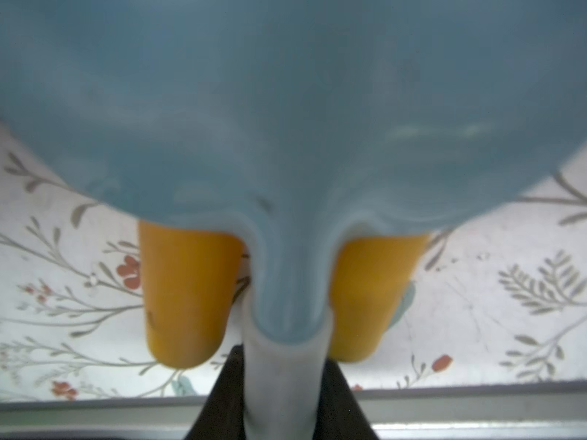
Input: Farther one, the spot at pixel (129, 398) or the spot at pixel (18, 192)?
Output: spot at pixel (129, 398)
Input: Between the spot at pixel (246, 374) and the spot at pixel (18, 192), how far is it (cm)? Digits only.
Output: 9.9
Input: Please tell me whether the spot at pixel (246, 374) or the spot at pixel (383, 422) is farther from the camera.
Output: spot at pixel (383, 422)
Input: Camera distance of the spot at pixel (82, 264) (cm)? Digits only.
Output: 9.2
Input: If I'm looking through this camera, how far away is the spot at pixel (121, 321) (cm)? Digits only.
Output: 10.0
